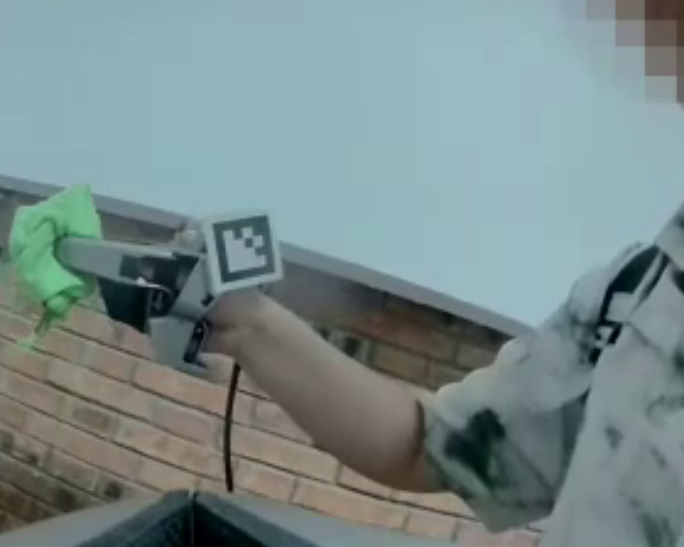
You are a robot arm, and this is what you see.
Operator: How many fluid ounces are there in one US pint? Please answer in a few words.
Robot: 16 US fluid ounces
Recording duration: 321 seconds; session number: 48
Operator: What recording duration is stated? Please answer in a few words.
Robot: 321 seconds
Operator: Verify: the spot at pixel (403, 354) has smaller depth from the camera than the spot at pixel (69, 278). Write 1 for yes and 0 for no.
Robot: 0
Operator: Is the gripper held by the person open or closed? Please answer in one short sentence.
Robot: The gripper is closed on a green item.
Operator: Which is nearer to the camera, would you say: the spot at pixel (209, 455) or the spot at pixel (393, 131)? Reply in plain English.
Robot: The spot at pixel (209, 455) is the nearer one.
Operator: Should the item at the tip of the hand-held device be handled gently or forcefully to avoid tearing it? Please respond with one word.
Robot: Gently
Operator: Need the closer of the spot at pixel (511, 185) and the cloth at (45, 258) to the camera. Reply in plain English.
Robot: The cloth at (45, 258) is nearer.
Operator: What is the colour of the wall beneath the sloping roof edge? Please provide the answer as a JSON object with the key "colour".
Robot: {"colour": "brown"}
